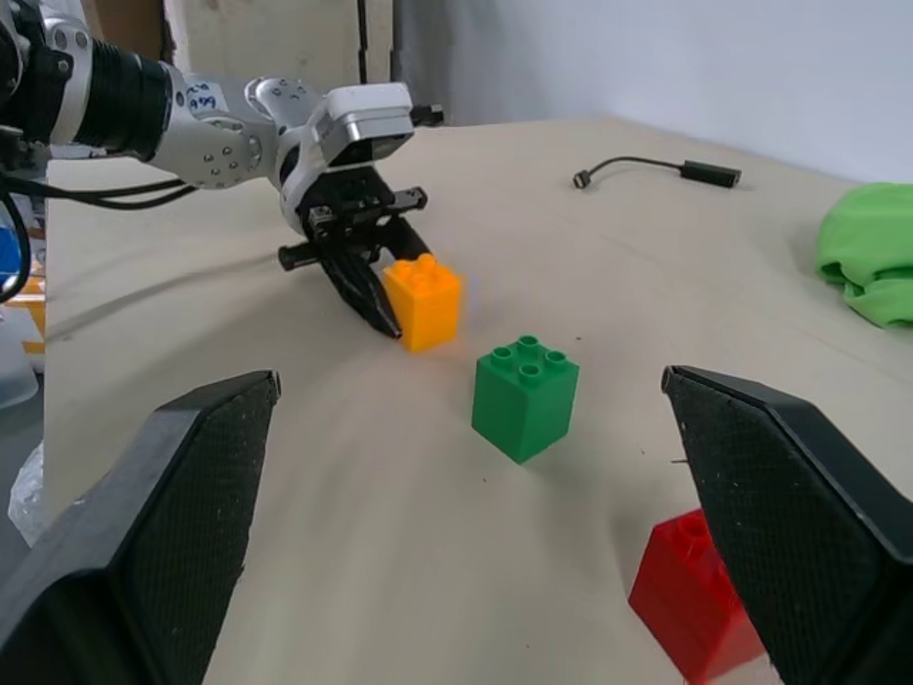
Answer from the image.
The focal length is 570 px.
When the red cube at <682, 595> and the orange-yellow cube at <422, 288> are compared by distance to the camera, the closer is the red cube.
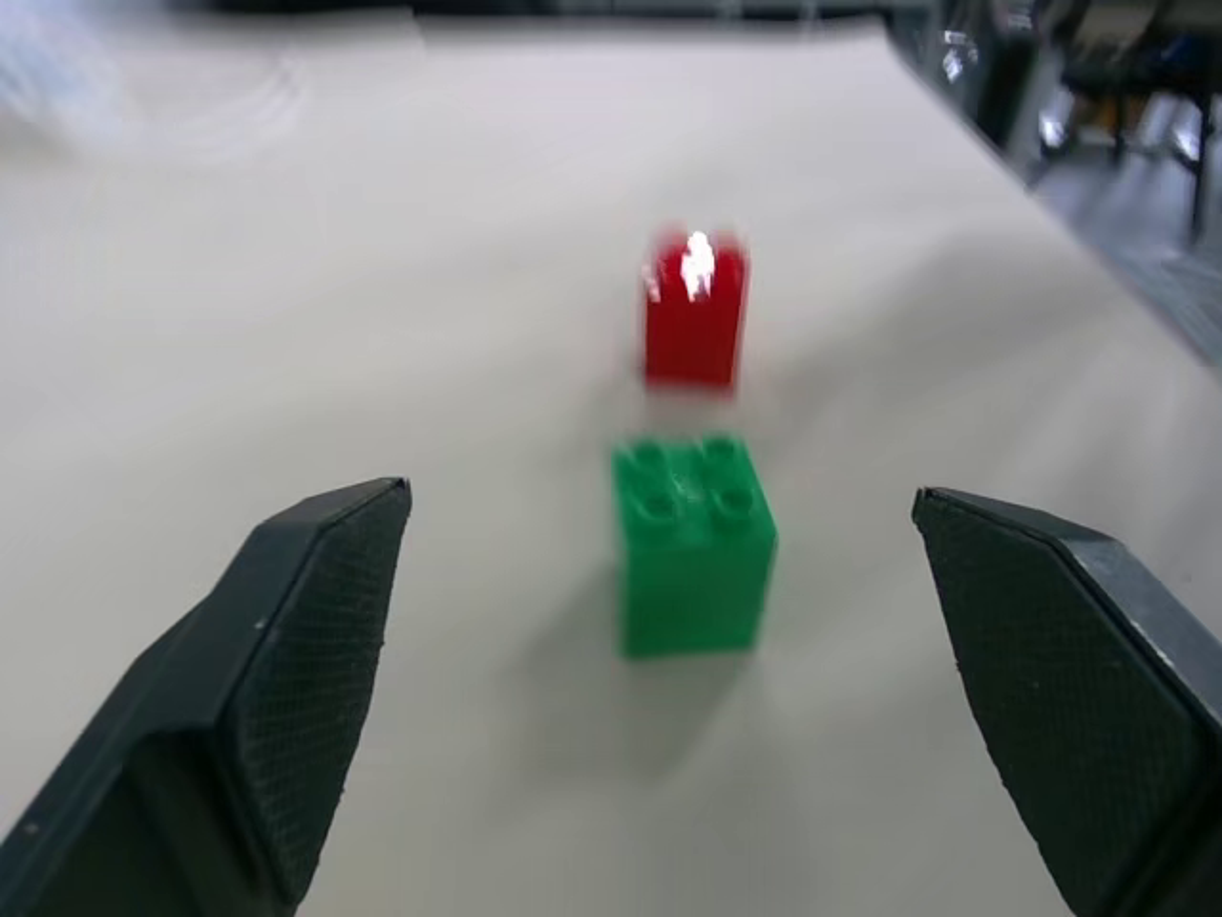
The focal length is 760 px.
When the green cube at <697, 530> and the red cube at <697, 272> are compared by distance to the camera, the closer is the green cube.
